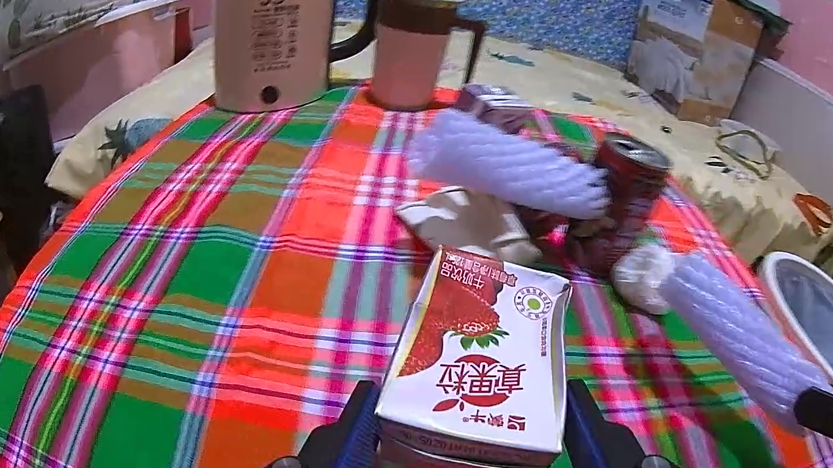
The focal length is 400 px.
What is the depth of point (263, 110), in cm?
35.3
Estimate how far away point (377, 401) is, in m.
0.101
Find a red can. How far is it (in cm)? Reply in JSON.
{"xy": [635, 167], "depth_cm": 21.1}
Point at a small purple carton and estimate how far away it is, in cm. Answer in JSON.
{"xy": [493, 104], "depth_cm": 26.2}
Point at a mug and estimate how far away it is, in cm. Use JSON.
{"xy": [413, 19], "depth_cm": 33.8}
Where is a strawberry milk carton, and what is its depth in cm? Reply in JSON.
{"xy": [471, 402], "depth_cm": 10.3}
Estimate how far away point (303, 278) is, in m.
0.201
